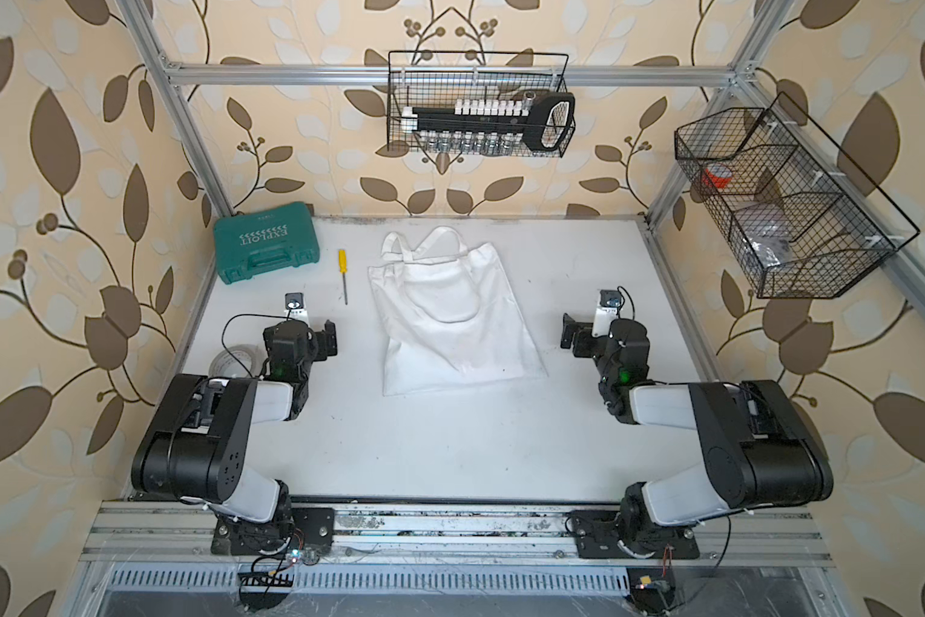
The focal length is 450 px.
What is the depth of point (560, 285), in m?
1.091
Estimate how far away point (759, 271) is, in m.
0.646
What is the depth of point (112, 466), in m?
0.814
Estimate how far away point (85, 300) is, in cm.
74.1
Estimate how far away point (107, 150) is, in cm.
79.7
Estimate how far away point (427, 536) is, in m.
0.760
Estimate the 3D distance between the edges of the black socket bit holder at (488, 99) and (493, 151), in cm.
10.2
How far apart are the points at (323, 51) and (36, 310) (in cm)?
67.6
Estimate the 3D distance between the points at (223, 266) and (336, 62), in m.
0.537
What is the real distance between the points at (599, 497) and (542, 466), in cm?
10.4
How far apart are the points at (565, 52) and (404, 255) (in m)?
0.568
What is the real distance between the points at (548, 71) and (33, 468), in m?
1.112
